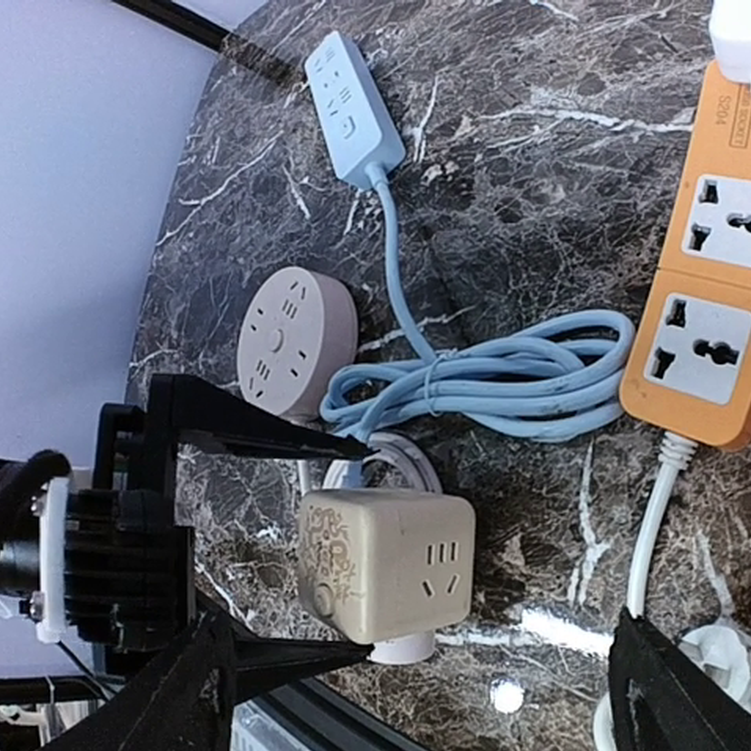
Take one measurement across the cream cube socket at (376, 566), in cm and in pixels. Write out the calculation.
Actual size ≈ 7.4 cm
Endpoints: (299, 566), (472, 566)
Size in the image = 472 - 299 = 173 px
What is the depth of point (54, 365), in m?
0.570
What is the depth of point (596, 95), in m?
0.248
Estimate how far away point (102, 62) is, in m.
0.574
